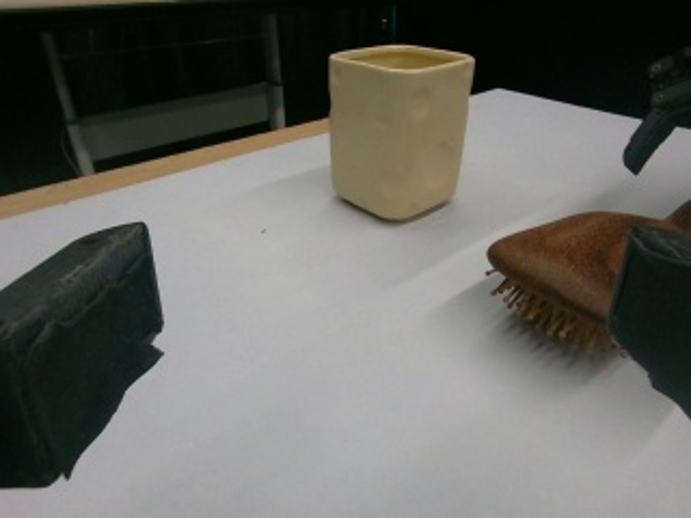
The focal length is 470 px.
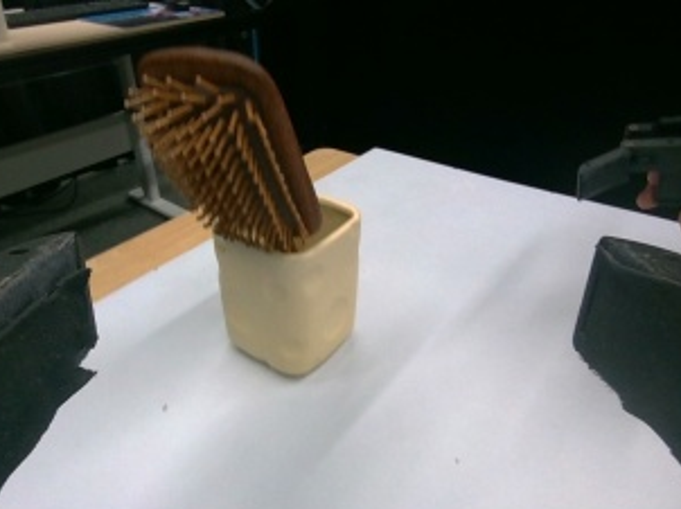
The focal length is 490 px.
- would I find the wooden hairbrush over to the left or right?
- Left
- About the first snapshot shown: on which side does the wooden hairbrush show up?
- Right
